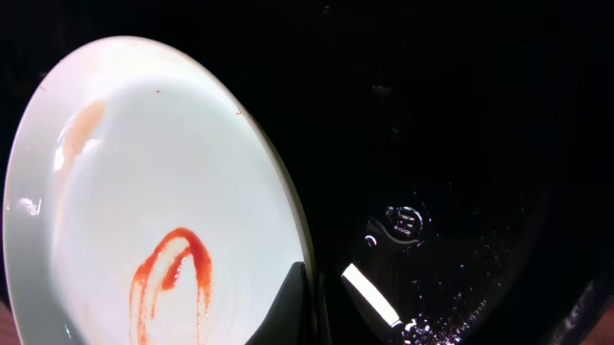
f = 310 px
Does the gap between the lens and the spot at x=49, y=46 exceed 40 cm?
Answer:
Nope
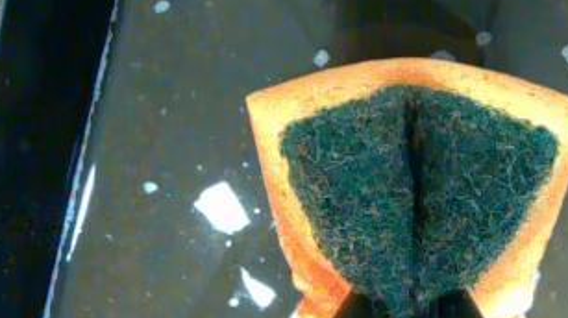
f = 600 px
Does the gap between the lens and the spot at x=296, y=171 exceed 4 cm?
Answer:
Yep
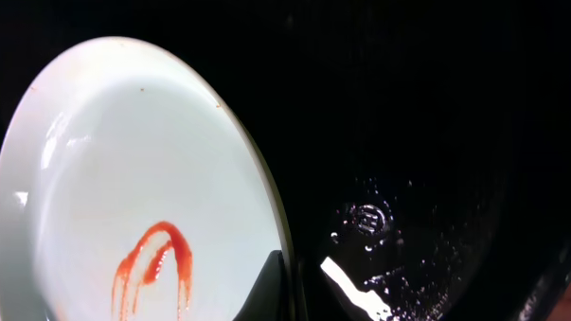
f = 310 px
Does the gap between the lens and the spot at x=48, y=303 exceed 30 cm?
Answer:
Nope
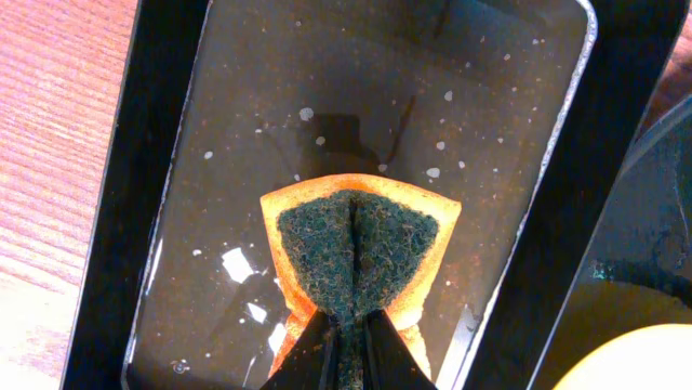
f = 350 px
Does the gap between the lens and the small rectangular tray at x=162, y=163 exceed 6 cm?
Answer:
Yep
